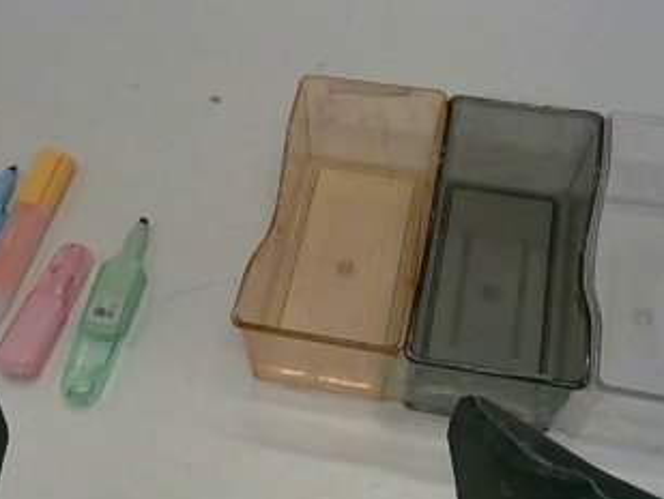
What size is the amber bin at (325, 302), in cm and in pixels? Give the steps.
Real size: about 16.6 cm
Edge pixels: (310, 386), (363, 83)
Size in the image = sqrt((363 - 310)^2 + (386 - 83)^2) = 308 px
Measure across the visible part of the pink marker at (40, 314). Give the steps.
Real size: about 8.7 cm
Edge pixels: (10, 375), (77, 243)
Size in the image = sqrt((77 - 10)^2 + (375 - 243)^2) = 148 px
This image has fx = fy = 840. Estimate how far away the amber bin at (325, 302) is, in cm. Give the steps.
Distance = focal length * real size / size in the image = 840 * 16.6 / 308 = 45.3 cm
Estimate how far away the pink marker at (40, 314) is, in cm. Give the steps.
Distance = focal length * real size / size in the image = 840 * 8.7 / 148 = 49.4 cm
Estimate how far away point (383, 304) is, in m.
0.466
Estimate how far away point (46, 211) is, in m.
0.505
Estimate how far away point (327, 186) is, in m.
0.506
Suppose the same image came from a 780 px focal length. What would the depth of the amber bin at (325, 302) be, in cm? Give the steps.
Distance = focal length * real size / size in the image = 780 * 16.6 / 308 = 42.0 cm
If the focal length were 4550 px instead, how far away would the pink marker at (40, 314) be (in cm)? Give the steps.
Distance = focal length * real size / size in the image = 4550 * 8.7 / 148 = 267.5 cm
